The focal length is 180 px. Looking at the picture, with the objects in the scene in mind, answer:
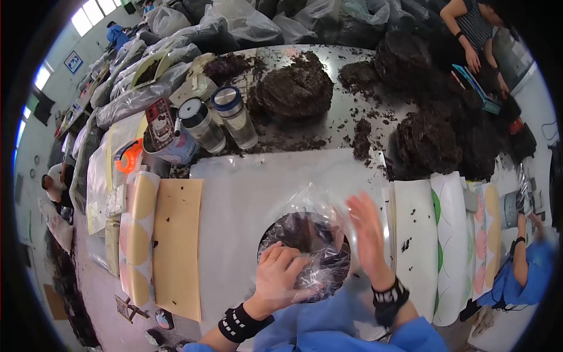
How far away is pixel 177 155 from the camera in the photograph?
422 mm

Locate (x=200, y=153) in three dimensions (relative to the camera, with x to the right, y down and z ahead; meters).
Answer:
(-0.271, -0.101, 0.496)

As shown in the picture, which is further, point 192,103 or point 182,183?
point 182,183

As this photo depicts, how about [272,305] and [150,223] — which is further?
[150,223]

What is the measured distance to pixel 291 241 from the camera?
1.078ft

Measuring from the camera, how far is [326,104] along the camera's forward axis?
0.452 meters

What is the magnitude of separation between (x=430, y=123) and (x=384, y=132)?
0.534 ft

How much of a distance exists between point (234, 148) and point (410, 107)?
2.167 ft

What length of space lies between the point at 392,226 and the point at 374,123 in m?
0.330

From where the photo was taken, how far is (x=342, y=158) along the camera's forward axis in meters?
0.475

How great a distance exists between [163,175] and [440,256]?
2.948 feet

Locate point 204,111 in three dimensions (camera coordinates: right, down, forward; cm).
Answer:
(-19.2, -17.0, 35.0)

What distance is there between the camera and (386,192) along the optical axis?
451mm

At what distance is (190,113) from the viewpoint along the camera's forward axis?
1.065 ft

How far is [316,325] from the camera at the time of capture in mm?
368

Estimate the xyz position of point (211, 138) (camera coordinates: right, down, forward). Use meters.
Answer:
(-0.204, -0.127, 0.428)

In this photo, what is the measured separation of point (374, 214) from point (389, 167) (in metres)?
0.236

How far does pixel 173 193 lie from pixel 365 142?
0.574m

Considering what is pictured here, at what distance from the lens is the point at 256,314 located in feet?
0.855

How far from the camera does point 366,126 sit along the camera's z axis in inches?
19.45

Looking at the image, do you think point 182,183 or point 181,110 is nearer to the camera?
point 181,110
